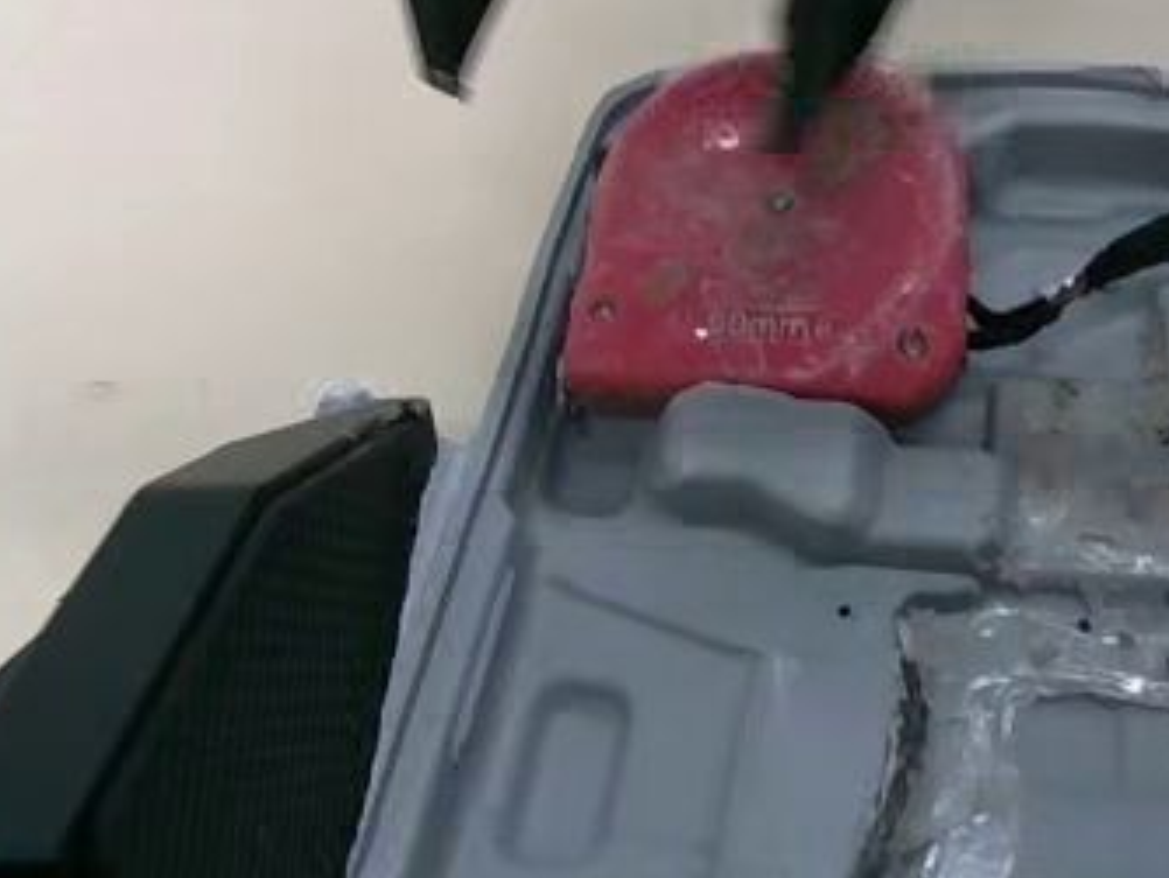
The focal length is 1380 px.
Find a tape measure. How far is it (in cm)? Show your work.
Position in the image: (761, 236)
Opposite edges: (590, 228), (968, 243)
Size in pixels = sqrt((968 - 590)^2 + (243 - 228)^2) = 378 px
True size ≈ 5.9 cm
Depth = focal length * true size / size in pixels = 1380 * 5.9 / 378 = 21.5 cm
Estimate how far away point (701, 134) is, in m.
0.227
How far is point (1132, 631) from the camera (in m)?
0.179
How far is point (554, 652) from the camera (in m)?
0.185
